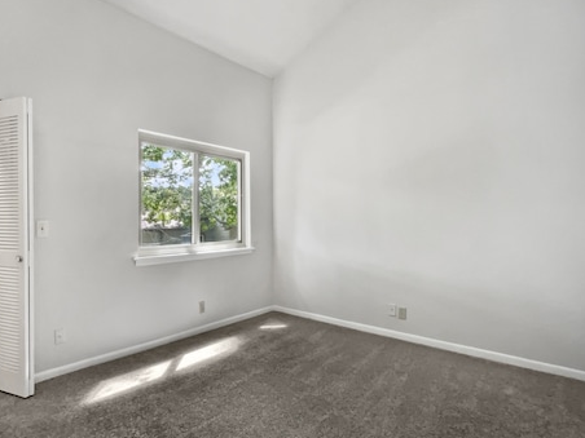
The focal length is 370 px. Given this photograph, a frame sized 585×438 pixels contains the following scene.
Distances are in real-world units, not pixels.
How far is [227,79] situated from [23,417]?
3685 millimetres

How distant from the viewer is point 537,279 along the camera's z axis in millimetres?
3127

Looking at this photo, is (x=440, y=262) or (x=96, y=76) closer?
(x=96, y=76)

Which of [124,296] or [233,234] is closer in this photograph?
[124,296]

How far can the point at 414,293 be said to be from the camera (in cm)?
371

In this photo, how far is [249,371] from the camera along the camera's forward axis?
2842 millimetres

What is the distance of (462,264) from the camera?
11.4 feet

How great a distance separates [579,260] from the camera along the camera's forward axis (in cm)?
299

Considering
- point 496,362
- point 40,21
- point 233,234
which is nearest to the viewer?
point 40,21

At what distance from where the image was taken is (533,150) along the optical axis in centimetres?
319

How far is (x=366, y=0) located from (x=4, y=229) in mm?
4045

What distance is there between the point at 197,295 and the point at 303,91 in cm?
275

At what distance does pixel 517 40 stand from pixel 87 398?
14.0 ft

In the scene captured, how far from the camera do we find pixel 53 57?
8.95ft

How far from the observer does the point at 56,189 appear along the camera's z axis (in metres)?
2.69

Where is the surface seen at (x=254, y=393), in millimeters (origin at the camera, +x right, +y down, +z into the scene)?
(-276, 1235, 2466)

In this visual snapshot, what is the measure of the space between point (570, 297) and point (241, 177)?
11.2ft

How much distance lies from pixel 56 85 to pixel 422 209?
3333 millimetres

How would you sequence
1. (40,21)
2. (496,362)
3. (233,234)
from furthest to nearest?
(233,234) → (496,362) → (40,21)

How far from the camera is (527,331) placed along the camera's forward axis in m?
3.15

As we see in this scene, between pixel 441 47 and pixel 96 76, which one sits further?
pixel 441 47

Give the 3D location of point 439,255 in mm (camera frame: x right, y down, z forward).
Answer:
(1368, 361, 3593)

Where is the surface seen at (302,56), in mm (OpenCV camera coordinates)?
(87, -1954, 4671)
